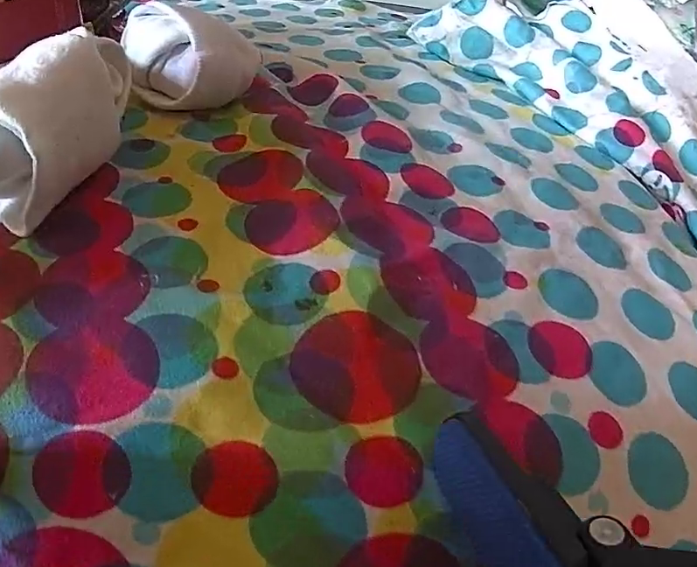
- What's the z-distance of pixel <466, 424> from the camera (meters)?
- Maybe 0.113 meters.
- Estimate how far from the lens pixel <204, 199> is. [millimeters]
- Roughly 181 millimeters from the viewpoint.
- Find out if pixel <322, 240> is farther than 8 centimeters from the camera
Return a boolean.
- True
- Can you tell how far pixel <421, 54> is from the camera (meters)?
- Pixel <421, 54> sits about 0.346 meters away.
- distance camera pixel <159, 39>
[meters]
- I'd say 0.206 meters.
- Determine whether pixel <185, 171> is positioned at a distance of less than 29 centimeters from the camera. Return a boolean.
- True
